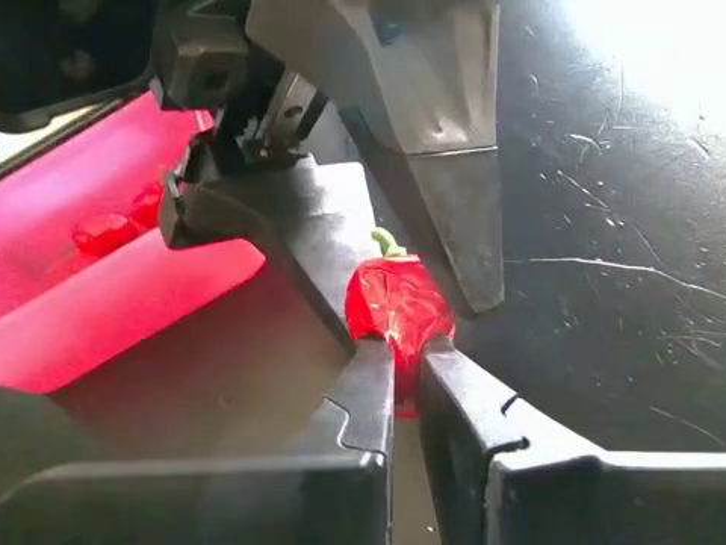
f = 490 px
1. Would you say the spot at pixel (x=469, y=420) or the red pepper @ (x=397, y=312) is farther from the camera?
the red pepper @ (x=397, y=312)
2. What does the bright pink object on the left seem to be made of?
Smooth, shiny plastic
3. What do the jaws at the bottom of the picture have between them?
A red pepper with a green stem
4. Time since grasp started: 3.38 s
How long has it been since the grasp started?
It has been 3.38 seconds since the grasp started.
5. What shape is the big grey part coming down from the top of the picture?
Tapered, narrowing toward its tip
